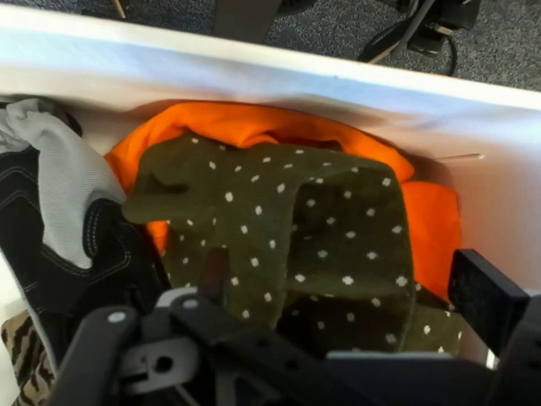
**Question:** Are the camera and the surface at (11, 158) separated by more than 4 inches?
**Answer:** yes

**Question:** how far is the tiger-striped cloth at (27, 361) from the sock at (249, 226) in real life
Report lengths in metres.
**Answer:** I get 0.193 metres.

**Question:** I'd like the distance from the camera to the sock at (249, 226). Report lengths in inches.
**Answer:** The sock at (249, 226) sits about 6.9 inches away.

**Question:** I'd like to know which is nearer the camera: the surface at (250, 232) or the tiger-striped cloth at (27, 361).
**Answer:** That would be the surface at (250, 232).

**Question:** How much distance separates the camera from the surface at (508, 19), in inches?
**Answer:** Its depth is about 40.2 inches.

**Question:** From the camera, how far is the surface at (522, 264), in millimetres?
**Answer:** Looks like 200 millimetres.

